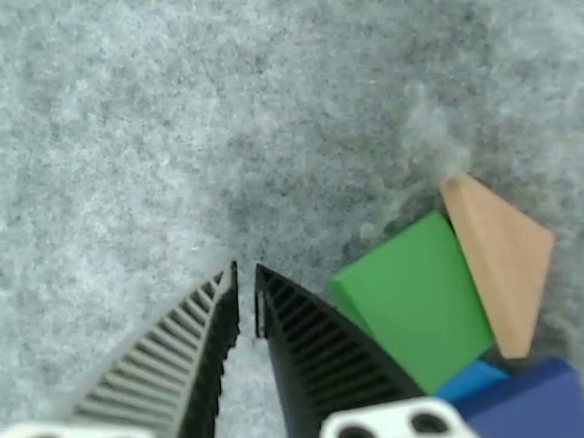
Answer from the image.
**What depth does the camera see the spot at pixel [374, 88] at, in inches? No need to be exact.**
5

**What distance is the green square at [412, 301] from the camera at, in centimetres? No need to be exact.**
11

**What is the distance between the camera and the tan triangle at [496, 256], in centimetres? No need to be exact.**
11

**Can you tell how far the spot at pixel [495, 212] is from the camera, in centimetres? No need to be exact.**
11

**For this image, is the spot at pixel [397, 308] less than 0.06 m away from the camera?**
no

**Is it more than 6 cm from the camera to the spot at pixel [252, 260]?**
yes

